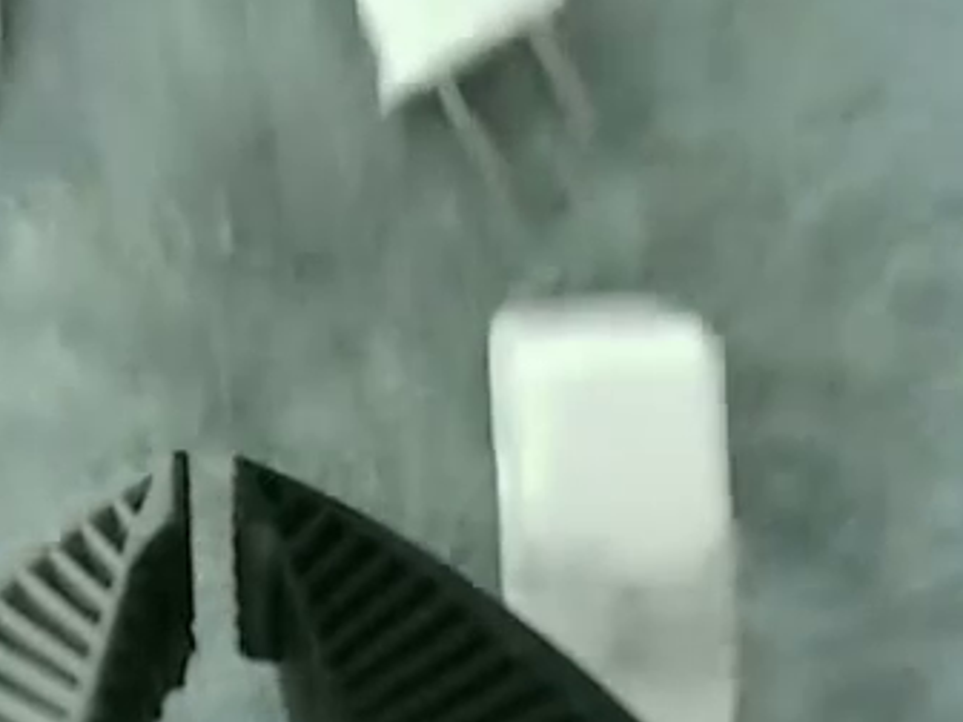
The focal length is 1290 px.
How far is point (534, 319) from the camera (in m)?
0.16
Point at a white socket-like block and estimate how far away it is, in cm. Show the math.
Pixel: (606, 388)
Edges: (503, 547), (731, 533)
Apparent span = √((731 − 503)² + (547 − 533)²) = 228 px
Actual span ≈ 2.5 cm
Depth = focal length × actual span / apparent span = 1290 × 2.5 / 228 = 14.1 cm
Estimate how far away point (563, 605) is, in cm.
14.4
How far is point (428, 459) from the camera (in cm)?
16.0
